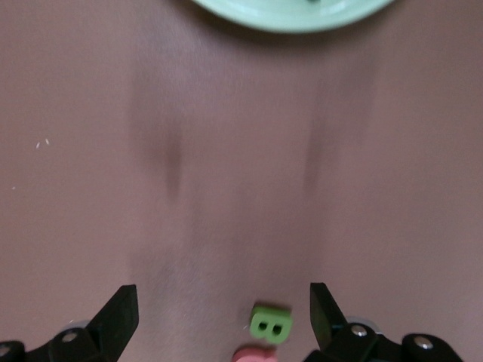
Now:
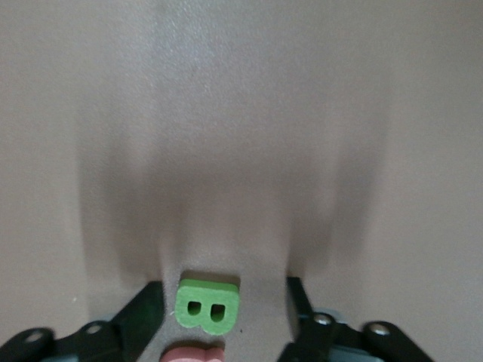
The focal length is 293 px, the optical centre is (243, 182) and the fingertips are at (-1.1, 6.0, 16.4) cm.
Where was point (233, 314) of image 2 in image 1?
[287, 331]
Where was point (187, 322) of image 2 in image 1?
[256, 335]
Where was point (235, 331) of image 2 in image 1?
[284, 341]
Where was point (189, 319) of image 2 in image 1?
[258, 333]
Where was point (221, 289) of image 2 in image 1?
[280, 315]
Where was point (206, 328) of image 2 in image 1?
[268, 339]
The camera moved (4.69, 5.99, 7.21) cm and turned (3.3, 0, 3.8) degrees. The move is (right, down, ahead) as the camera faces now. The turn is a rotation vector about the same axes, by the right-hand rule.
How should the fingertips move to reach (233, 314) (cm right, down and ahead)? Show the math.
Match in image 1: (287, 331)
Lens distortion: small
Corrected for the turn = (287, 331) rotated by (-3.3, 0, -3.8) degrees = (299, 349)
Parallax in x = 299 - 233 = 66 px
Pixels from centre = 299 - 243 = 56 px
Depth = (focal length * move right - pixels from centre * move ahead) / parallax = (293 * 4.69 - 56 * 7.21) / 66 = (1374.17 - 403.76) / 66 = 970.41 / 66 = 14.7 cm
Right of the camera = (x - centre x) * depth / focal length = (233 - 243) * 14.7 / 293 = -0.5 cm
Down from the camera = (y - centre y) * depth / focal length = (314 - 182) * 14.7 / 293 = 6.6 cm
From the fingertips = (right, down, depth) - fingertips = (-0.5, 6.6, 14.7) - (-1.1, 6.0, 16.4) = (0.6, 0.6, -1.7) cm
Between the fingers? yes
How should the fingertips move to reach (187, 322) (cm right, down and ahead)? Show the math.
Match in image 1: (256, 335)
Lens distortion: small
Corrected for the turn = (256, 335) rotated by (-3.3, 0, -3.8) degrees = (267, 356)
Parallax in x = 267 - 187 = 80 px
Pixels from centre = 267 - 243 = 24 px
Depth = (focal length * move right - pixels from centre * move ahead) / parallax = (293 * 4.69 - 24 * 7.21) / 80 = (1374.17 - 173.04) / 80 = 1201.13 / 80 = 15.0 cm
Right of the camera = (x - centre x) * depth / focal length = (187 - 243) * 15.0 / 293 = -2.9 cm
Down from the camera = (y - centre y) * depth / focal length = (322 - 182) * 15.0 / 293 = 7.2 cm
From the fingertips = (right, down, depth) - fingertips = (-2.9, 7.2, 15.0) - (-1.1, 6.0, 16.4) = (-1.8, 1.2, -1.4) cm
Between the fingers? maybe
